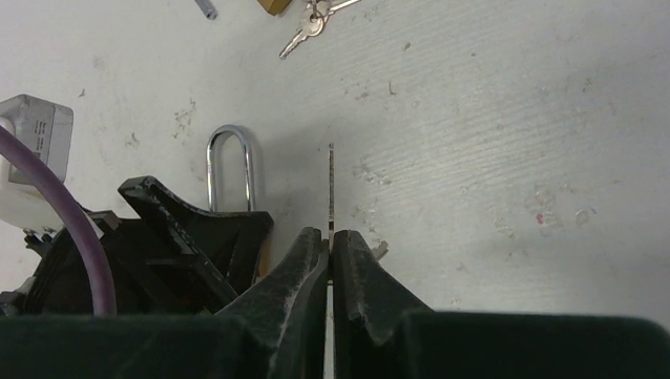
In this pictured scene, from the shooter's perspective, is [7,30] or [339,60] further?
[7,30]

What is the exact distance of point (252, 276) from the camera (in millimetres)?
297

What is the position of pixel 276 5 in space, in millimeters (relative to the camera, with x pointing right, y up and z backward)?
(-42, 132, -325)

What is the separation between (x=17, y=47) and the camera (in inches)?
20.56

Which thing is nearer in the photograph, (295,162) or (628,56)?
(628,56)

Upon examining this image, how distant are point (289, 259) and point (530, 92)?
0.647ft

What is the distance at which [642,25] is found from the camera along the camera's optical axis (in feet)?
0.733

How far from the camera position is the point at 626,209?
0.229 m

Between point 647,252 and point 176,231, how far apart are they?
24.0cm

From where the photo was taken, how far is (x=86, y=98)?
45.5 cm

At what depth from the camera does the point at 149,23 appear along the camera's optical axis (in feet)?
1.337

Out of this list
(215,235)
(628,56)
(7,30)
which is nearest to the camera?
(628,56)

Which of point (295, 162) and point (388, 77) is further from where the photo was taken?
point (295, 162)

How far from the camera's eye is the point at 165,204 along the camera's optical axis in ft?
0.784

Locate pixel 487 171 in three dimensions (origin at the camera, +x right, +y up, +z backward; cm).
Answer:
(8.8, 1.0, -26.3)

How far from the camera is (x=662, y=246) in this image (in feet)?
0.726

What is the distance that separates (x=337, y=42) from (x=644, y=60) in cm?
18.0

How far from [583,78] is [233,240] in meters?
0.223

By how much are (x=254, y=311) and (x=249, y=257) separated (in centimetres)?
22.3

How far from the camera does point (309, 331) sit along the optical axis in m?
0.088

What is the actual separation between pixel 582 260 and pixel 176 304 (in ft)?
0.724

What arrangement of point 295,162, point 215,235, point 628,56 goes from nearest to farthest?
1. point 628,56
2. point 215,235
3. point 295,162

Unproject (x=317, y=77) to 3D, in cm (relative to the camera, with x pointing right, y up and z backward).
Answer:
(-1.2, 7.9, -32.0)
